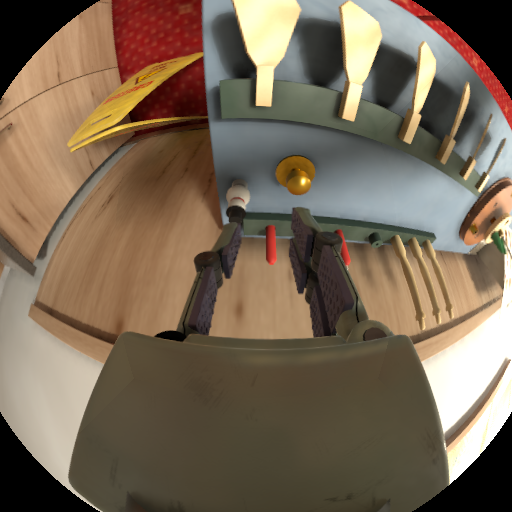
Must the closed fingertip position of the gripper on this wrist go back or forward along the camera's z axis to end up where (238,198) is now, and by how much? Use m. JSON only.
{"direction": "forward", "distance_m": 0.061}

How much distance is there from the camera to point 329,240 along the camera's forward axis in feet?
0.276

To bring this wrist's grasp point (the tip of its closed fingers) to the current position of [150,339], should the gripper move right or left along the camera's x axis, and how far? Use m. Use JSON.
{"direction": "left", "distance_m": 0.034}

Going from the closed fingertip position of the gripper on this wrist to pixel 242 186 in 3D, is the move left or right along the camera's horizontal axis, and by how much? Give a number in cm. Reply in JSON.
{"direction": "left", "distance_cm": 2.3}

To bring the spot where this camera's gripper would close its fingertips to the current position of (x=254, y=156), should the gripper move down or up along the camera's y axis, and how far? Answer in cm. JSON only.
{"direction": "up", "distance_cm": 10.3}

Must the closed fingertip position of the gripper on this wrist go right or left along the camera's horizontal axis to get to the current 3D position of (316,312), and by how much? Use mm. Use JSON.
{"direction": "right", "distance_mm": 23}

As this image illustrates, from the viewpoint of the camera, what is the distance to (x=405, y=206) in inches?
8.71

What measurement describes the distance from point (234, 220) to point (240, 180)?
6.1cm

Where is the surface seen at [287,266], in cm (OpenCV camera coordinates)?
(5.3, 1.8, 29.9)

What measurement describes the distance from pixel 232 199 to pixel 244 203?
0.047ft

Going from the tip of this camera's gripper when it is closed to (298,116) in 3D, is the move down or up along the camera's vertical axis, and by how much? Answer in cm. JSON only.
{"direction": "up", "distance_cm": 10.8}

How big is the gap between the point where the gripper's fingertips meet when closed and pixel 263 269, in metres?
0.168

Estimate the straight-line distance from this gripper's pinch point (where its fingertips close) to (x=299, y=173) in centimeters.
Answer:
9.8

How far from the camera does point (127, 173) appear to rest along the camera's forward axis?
0.476m

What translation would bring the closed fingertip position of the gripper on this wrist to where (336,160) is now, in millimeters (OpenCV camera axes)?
(88, -104, 49)

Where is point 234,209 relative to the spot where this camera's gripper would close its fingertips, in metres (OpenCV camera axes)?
(-0.030, -0.040, 0.054)

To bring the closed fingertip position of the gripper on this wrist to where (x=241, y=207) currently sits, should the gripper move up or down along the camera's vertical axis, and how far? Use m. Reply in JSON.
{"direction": "up", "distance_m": 0.041}

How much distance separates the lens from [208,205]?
14.73 inches

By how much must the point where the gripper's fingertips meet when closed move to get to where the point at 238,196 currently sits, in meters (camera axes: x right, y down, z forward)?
(-0.027, -0.057, 0.062)
